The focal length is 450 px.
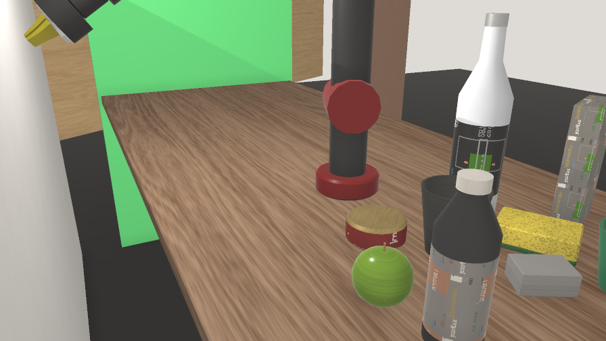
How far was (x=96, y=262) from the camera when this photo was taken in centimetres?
169.1

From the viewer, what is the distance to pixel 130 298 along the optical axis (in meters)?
1.493

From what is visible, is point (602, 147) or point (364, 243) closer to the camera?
point (364, 243)

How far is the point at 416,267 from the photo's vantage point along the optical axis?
1.889 feet

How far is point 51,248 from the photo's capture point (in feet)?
2.412

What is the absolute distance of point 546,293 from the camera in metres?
0.517

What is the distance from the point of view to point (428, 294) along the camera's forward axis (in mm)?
435

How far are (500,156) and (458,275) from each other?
12.91 inches

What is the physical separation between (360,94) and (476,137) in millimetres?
185

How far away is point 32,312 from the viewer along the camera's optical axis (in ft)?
1.494

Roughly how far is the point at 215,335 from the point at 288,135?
2.366 feet

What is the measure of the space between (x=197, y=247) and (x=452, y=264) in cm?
35.5

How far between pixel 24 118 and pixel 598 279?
81.3 cm

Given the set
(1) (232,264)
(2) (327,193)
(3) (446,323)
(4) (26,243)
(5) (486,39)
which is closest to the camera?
(3) (446,323)

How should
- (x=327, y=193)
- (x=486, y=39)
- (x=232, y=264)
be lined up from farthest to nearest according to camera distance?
(x=327, y=193), (x=486, y=39), (x=232, y=264)

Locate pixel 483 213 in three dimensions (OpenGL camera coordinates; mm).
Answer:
(156, -37, -389)

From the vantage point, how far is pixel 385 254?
1.596 ft

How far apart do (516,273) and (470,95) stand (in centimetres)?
25.5

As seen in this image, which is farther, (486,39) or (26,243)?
(486,39)

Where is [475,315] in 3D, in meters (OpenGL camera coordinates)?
(0.158, -0.132, -0.413)

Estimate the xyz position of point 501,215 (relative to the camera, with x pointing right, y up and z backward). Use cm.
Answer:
(28.1, -6.4, -64.0)

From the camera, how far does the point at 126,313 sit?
1419 millimetres
